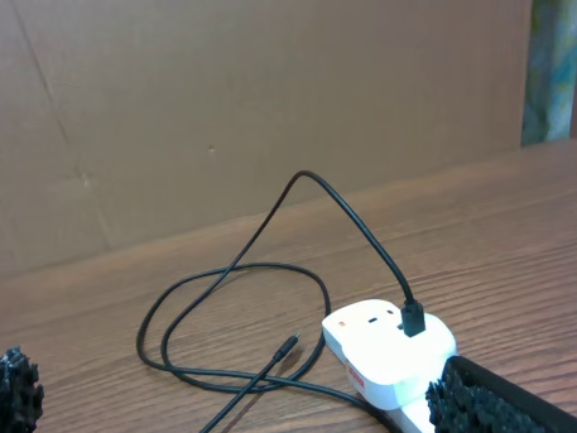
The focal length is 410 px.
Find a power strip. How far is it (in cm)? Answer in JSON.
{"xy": [393, 361], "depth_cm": 25.4}
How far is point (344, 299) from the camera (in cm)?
40.7
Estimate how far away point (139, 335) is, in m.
0.422
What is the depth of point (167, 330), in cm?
42.2
